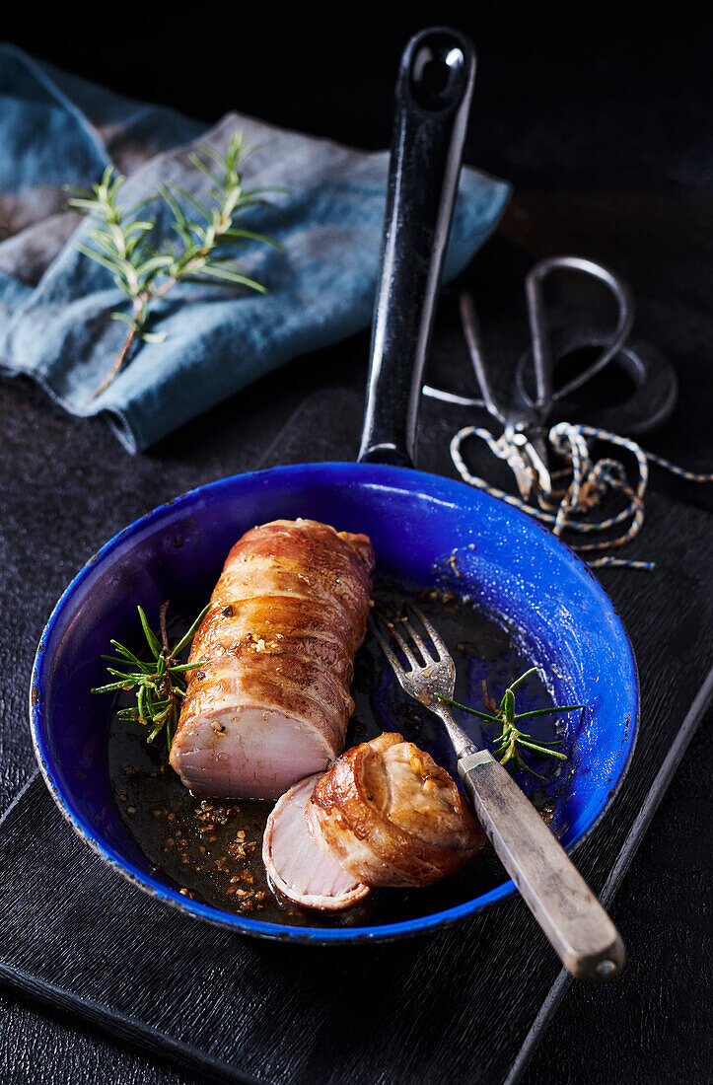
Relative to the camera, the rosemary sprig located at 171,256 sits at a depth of 34 inches.
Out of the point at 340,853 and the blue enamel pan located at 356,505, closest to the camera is the point at 340,853.
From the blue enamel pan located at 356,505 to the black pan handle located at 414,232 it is 5 inches.
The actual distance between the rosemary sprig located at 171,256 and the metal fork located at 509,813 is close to 17 inches.
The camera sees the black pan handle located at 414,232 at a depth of 29 inches.
